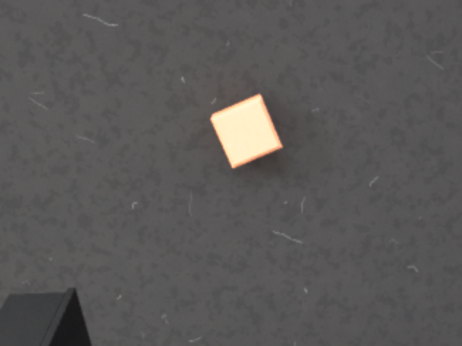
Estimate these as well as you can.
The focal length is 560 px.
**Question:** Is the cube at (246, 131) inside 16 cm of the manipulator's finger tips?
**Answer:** yep

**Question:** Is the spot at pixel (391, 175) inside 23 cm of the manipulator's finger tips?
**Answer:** yep

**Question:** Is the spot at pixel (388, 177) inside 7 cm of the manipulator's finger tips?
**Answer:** nope

